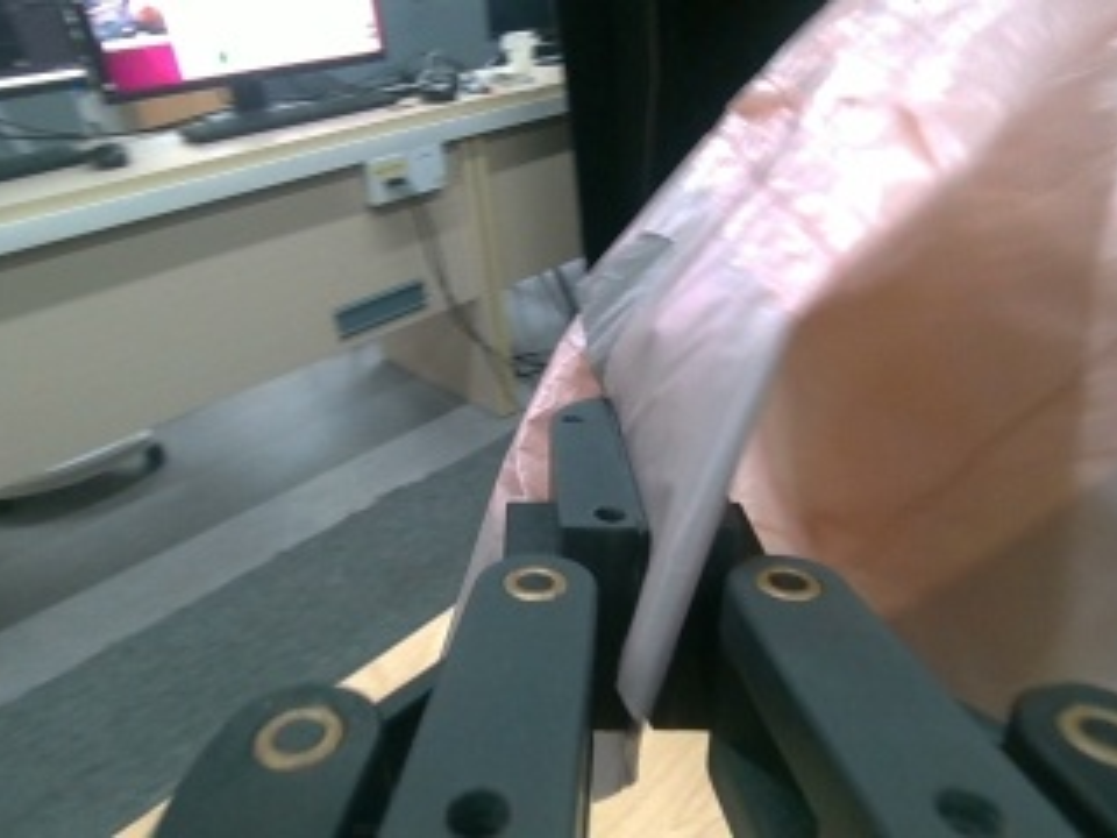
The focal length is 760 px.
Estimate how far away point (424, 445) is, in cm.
178.6
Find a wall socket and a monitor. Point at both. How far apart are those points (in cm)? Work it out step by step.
Wall socket: pixel (403, 176), depth ≈ 145.1 cm
Monitor: pixel (172, 43), depth ≈ 145.4 cm
Gap across the image ≈ 51.9 cm
Depth gap = 145.4 - 145.1 = 0.3 cm
Total distance = √(gap across the image² + depth gap²) = √(51.9² + 0.3²) = 51.9 cm
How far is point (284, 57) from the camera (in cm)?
159.3
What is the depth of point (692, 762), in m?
0.36
